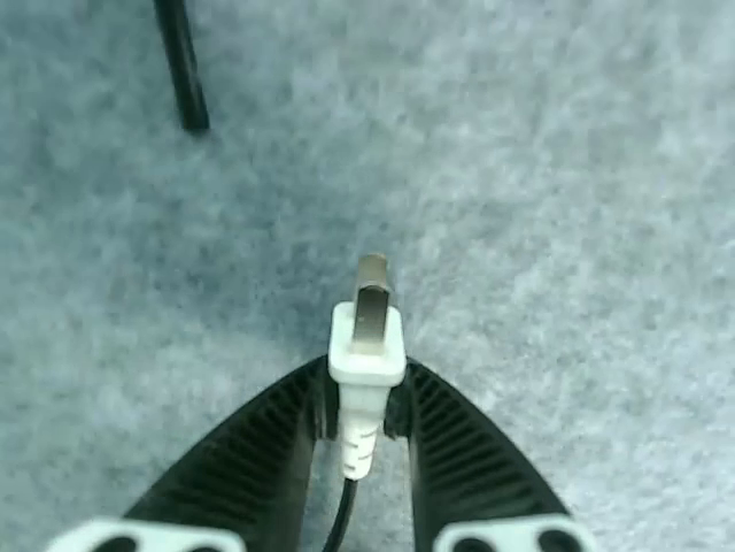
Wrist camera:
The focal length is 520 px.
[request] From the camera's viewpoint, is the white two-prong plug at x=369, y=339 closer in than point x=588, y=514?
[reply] Yes
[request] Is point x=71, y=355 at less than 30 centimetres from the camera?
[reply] Yes
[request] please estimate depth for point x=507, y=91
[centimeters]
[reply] 10.4 centimetres
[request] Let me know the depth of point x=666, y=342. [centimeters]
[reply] 12.4 centimetres
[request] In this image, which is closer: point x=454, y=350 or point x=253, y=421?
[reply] Point x=253, y=421
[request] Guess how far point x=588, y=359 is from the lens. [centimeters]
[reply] 12.6 centimetres
